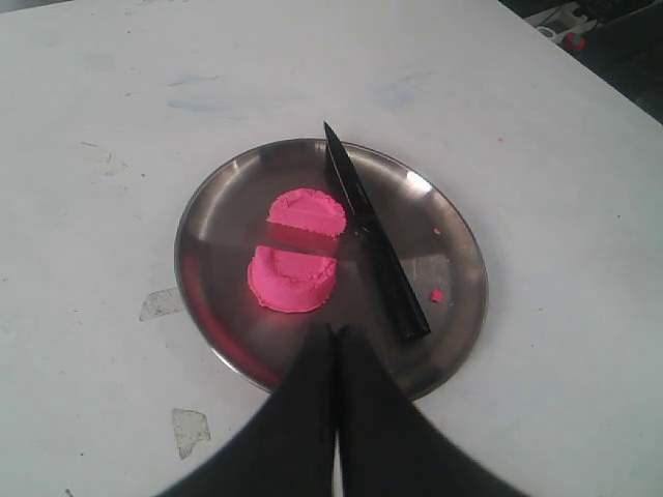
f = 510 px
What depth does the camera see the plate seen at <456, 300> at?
43.0 cm
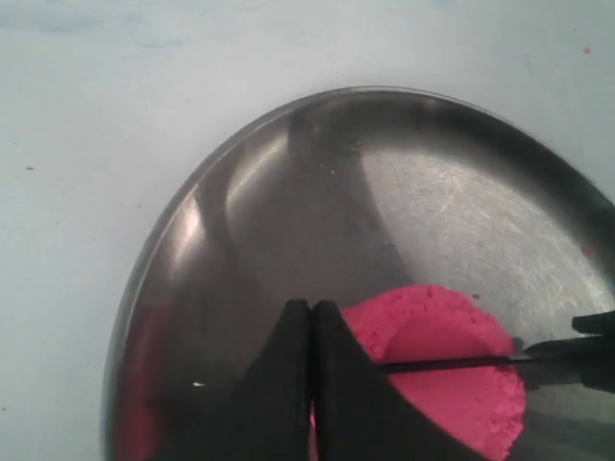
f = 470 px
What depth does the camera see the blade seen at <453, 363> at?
14.8 cm
